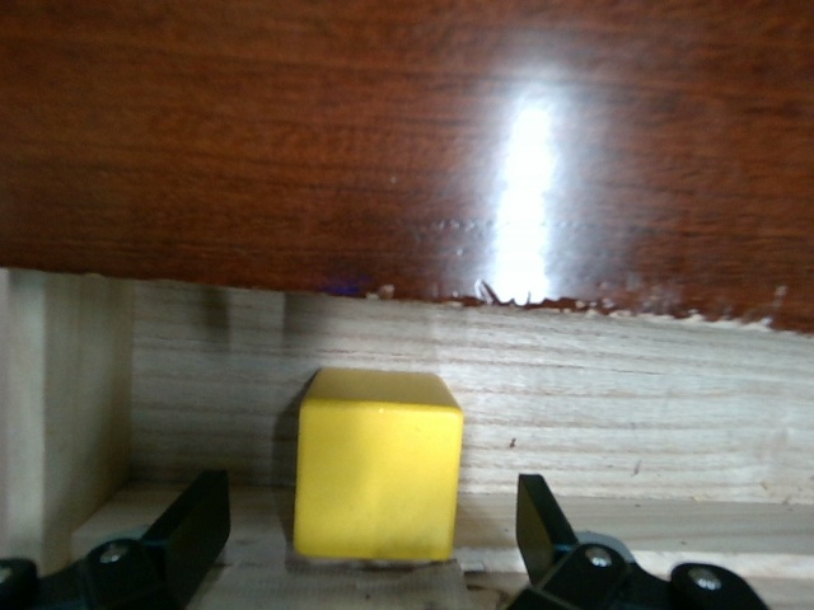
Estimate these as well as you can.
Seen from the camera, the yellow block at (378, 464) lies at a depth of 0.151 m.
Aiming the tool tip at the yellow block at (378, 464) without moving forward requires 0.001 m to the right and 0.013 m up.
